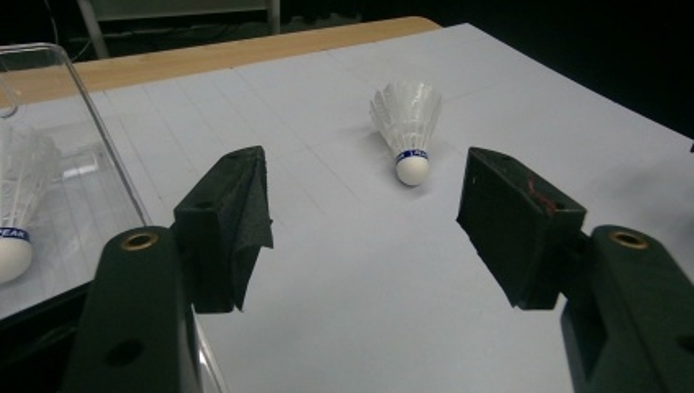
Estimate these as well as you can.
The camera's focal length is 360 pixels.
Input: Please determine whether point (668, 140) is closer to the camera than point (441, 172).
[A] No
[B] Yes
Output: [A] No
Input: How far off is point (167, 162) from whoever took this picture?
[A] 26.5 cm
[B] 95.5 cm
[C] 50.3 cm
[D] 181.1 cm
Output: [A] 26.5 cm
Input: Depth of point (629, 82) from the viewer?
[A] 50.1 cm
[B] 11.6 cm
[C] 24.1 cm
[D] 5.6 cm
Output: [A] 50.1 cm
Input: Point (616, 118) and point (668, 140): distance?
[A] 5.6 cm
[B] 2.8 cm
Output: [A] 5.6 cm
